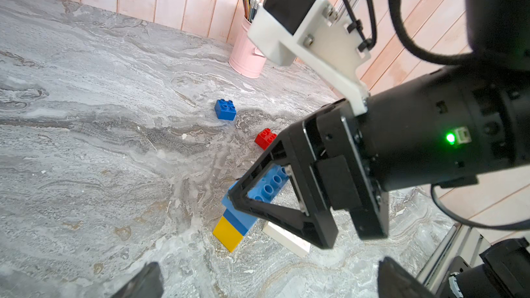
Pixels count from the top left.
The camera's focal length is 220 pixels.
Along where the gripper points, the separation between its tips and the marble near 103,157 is 16.2 cm.
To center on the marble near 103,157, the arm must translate left.
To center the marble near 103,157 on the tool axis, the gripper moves 19.7 cm left and 4.3 cm down.
